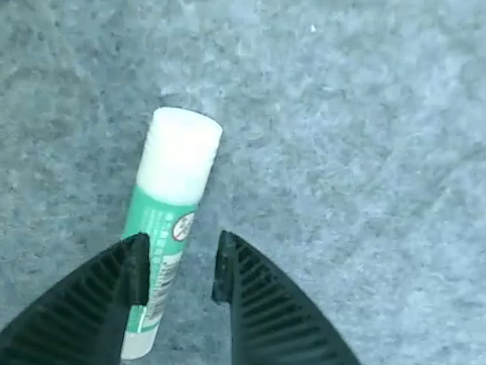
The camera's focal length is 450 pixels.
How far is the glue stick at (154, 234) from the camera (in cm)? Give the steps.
True size ≈ 1.9 cm
Edges: (124, 225), (184, 243)
Size in the image = √((184 − 124)² + (243 − 225)²) = 63 px
Depth = focal length × true size / size in the image = 450 × 1.9 / 63 = 13.6 cm
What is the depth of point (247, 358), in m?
0.083
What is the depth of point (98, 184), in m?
0.142
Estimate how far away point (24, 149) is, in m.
0.138
